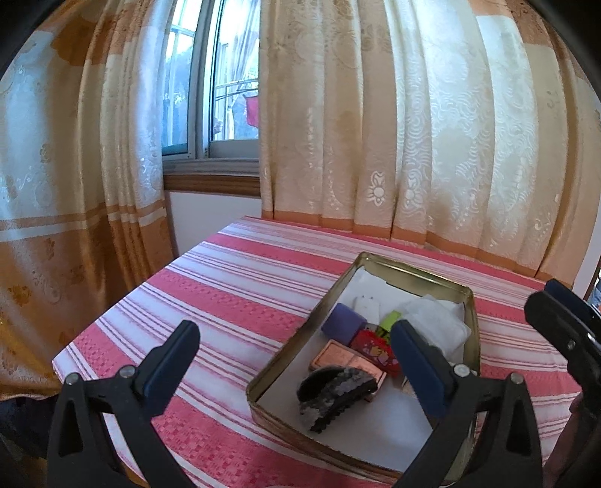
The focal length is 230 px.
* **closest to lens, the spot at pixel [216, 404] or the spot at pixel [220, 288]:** The spot at pixel [216, 404].
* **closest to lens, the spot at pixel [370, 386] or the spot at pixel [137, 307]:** The spot at pixel [370, 386].
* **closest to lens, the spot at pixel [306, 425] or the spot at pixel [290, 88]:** The spot at pixel [306, 425].
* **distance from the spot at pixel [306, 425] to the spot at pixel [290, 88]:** 22.8 inches.
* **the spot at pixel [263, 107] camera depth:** 18.1 inches.
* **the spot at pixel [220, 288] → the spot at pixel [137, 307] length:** 5.5 inches.
